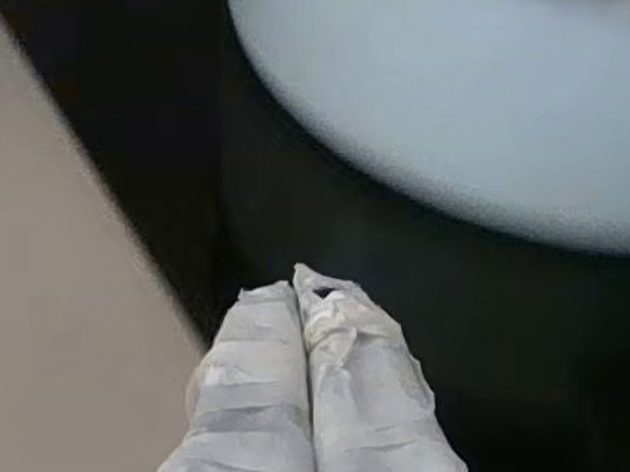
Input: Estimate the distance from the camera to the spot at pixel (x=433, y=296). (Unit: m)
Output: 0.348 meters.
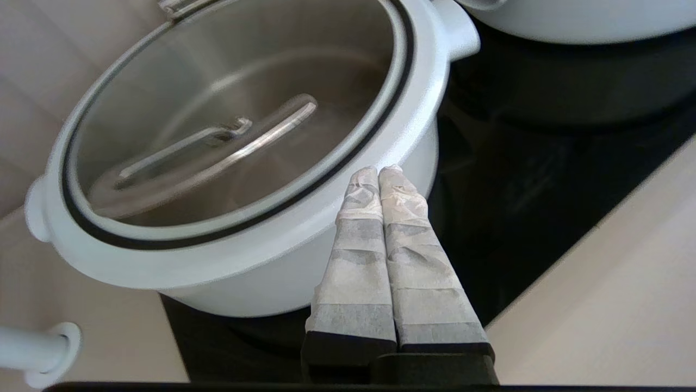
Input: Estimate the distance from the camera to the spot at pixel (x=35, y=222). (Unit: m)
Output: 0.283 meters.
